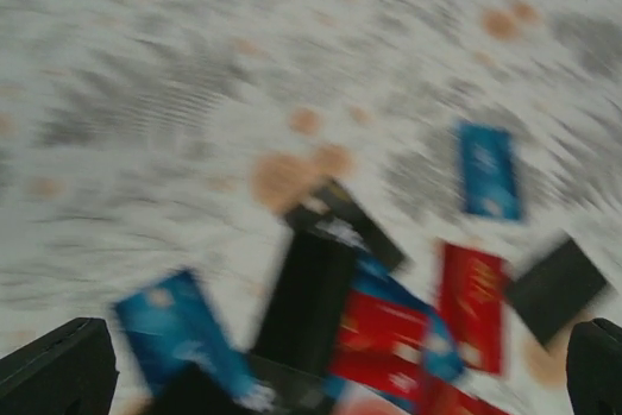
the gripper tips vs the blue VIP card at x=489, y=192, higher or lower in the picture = lower
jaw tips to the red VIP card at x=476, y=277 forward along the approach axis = 0.227 m
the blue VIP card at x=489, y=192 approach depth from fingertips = 0.286 m
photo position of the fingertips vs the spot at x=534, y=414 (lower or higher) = higher
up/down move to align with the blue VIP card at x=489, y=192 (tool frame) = down by 0.122 m
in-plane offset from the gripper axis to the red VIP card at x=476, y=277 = right by 0.097 m, down by 0.159 m
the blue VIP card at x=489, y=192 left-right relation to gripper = right
